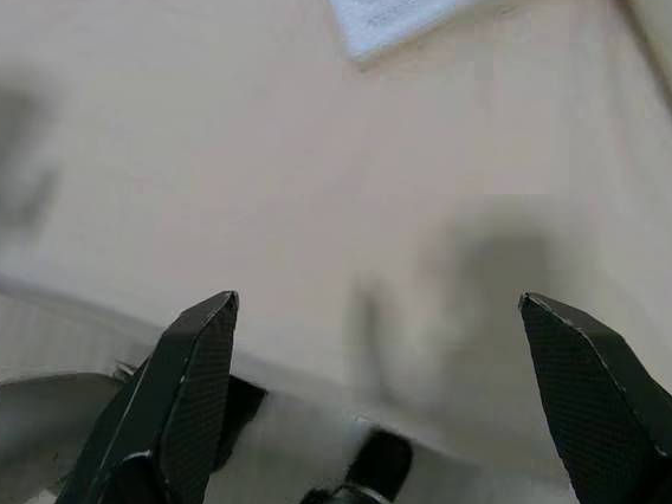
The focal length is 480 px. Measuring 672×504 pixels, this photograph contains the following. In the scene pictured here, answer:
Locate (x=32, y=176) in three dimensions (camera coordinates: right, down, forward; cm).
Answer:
(-16.7, -4.1, 26.6)

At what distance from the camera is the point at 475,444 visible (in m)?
0.221

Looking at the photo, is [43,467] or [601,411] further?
[43,467]

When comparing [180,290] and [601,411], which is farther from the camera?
[180,290]

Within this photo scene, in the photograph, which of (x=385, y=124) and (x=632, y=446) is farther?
(x=385, y=124)

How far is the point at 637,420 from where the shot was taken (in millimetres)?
70

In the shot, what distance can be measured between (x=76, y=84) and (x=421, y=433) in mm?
262

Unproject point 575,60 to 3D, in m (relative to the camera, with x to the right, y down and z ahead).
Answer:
(0.116, -0.092, 0.230)

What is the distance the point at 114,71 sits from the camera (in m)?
0.268

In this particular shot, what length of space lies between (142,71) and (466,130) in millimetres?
178

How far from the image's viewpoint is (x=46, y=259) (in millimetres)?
258

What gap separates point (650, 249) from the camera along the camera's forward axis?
21.4 cm

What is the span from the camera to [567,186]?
22.3cm

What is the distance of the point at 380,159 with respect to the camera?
0.238m

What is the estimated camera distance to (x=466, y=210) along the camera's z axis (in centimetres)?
22.9

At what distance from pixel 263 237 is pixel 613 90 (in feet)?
0.598

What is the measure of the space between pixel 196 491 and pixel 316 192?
0.177 m

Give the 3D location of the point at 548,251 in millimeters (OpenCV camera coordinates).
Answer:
(97, 0, 220)

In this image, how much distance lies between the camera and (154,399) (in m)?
0.072

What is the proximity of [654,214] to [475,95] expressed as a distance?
0.324 feet

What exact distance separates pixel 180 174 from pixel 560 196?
0.619ft
